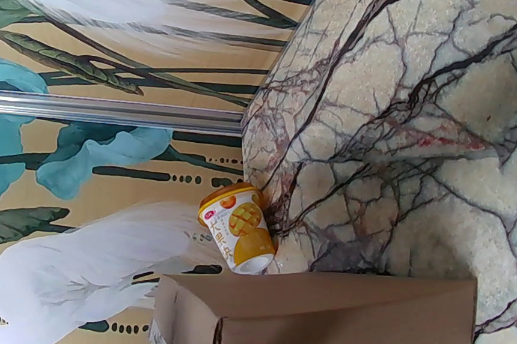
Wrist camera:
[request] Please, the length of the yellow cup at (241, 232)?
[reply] 12.7 centimeters
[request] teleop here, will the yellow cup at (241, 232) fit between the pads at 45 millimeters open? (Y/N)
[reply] N
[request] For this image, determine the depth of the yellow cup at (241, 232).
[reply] 52.7 centimeters
